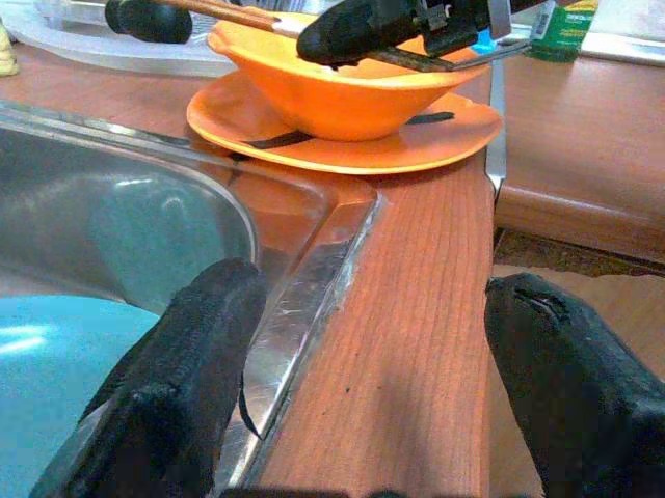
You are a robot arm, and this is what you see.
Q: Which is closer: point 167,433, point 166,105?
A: point 167,433
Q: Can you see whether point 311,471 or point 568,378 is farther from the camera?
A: point 311,471
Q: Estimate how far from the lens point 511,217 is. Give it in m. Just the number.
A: 0.299
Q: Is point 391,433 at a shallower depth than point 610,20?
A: yes
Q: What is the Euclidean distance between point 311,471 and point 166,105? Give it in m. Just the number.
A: 0.308
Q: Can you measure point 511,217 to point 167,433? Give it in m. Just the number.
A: 0.288
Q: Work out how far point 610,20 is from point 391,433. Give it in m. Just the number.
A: 0.744
